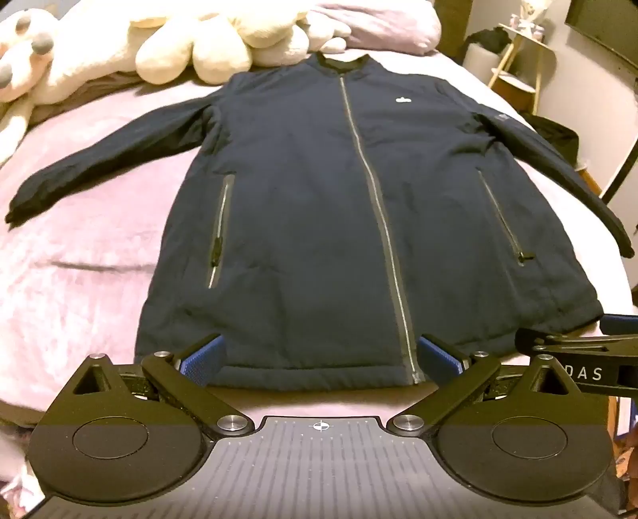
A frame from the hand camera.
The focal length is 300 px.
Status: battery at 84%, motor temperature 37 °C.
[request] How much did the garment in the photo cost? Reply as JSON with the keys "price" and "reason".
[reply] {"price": null, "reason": "The photo doesn't show what the garment cost, so I can't tell."}
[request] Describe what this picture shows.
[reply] A dark navy zip-up jacket is spread out on a pink-covered bed with a cream plush toy behind it, seen from above a black and grey gripper.
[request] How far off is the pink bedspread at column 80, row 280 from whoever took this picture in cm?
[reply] 28.0
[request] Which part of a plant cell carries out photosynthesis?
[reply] Photosynthesis takes place in the chloroplasts.
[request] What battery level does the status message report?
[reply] The battery level is reported as 84%.
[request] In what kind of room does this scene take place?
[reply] It looks like a bedroom.
